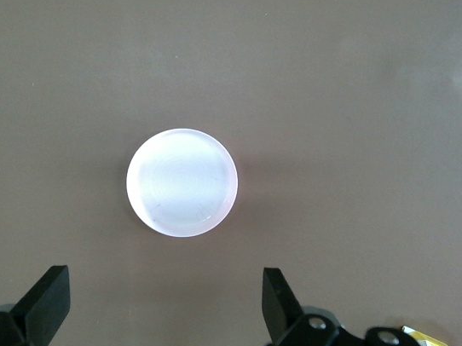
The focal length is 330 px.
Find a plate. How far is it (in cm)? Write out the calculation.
Pixel: (182, 180)
Edges: (126, 182), (237, 182)
Size in pixels = 237 - 126 = 111 px
Real size ~ 18.4 cm
Distance = focal length * real size / size in pixels = 330 * 18.4 / 111 = 54.7 cm
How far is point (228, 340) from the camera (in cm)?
60.1
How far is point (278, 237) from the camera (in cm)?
57.9
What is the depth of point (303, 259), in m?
0.58
